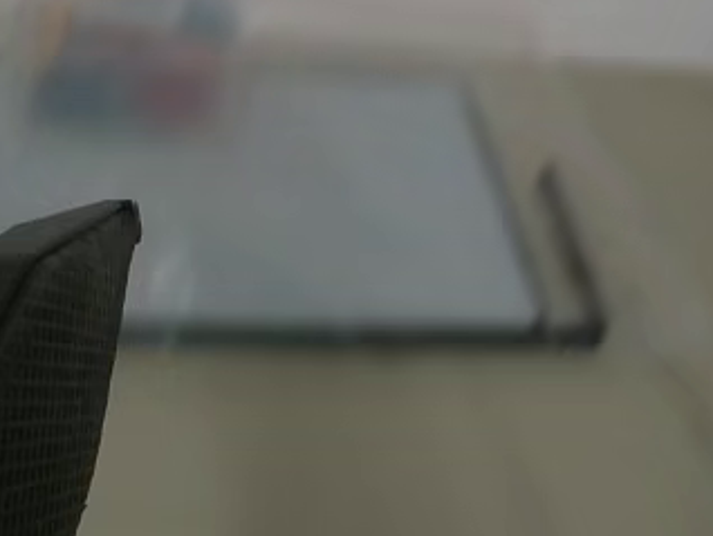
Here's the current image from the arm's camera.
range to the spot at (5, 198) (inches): 15.7
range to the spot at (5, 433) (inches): 2.7
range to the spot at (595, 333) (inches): 16.2
